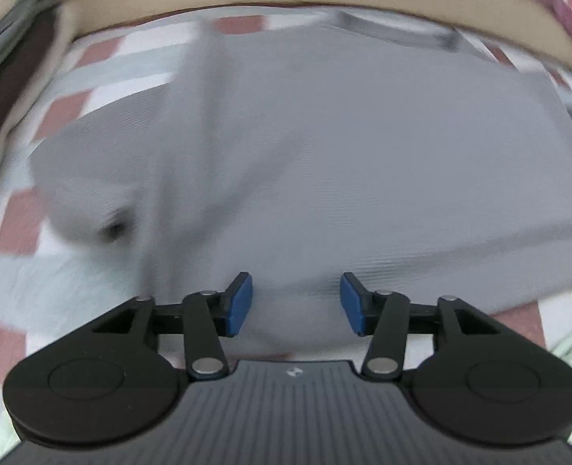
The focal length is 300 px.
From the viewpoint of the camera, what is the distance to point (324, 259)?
17.9cm

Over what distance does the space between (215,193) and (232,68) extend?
0.472ft

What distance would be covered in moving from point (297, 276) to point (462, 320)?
103mm

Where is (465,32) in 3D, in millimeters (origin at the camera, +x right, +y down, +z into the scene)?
(311, -341, 360)

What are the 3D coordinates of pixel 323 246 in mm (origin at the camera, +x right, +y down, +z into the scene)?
(23, 9, 183)

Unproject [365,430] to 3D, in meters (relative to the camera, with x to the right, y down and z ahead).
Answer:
(0.014, 0.037, 0.045)

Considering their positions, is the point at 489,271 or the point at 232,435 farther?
the point at 489,271

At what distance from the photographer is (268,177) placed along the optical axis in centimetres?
20.4

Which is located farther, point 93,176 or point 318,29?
point 318,29

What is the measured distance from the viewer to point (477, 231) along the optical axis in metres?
0.182

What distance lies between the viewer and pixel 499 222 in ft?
0.607

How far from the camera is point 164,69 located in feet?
0.907

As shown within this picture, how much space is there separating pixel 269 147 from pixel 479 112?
0.217 meters

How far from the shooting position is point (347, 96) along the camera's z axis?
0.781 ft

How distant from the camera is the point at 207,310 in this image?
93 mm

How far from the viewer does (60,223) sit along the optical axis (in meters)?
0.184

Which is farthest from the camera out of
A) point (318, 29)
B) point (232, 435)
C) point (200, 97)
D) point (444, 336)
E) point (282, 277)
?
point (318, 29)

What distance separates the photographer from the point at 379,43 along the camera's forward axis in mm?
282

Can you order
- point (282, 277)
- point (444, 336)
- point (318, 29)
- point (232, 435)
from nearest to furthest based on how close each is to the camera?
point (232, 435)
point (444, 336)
point (282, 277)
point (318, 29)

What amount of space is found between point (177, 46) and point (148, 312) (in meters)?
0.336

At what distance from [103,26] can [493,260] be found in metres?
0.571

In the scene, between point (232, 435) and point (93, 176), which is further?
point (93, 176)

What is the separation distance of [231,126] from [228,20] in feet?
0.728
